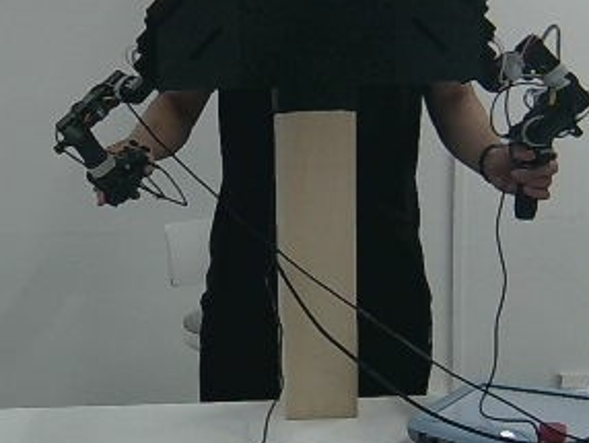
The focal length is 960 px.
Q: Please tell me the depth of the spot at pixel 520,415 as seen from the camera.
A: 1.130 metres
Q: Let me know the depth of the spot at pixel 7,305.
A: 2.416 metres
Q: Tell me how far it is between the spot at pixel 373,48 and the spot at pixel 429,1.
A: 0.085 metres
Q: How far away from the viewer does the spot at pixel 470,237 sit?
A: 2.550 metres
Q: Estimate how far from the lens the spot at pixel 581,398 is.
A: 1.196 metres
